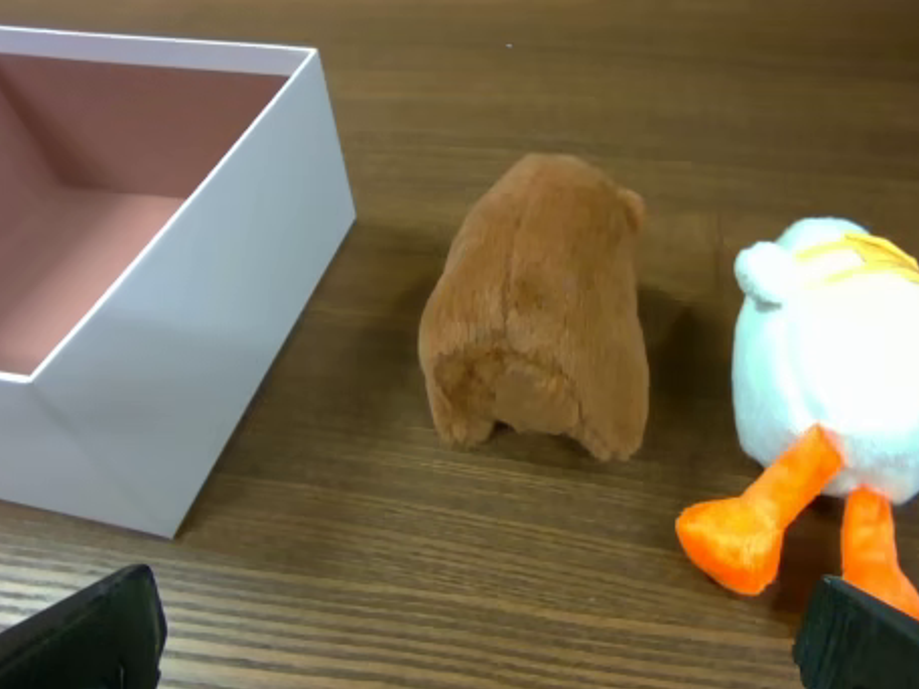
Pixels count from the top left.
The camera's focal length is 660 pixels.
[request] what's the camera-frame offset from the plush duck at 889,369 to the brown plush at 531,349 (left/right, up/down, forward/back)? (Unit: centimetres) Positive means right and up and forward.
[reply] [-10.6, +0.6, +1.2]
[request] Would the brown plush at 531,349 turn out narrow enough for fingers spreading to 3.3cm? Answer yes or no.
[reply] no
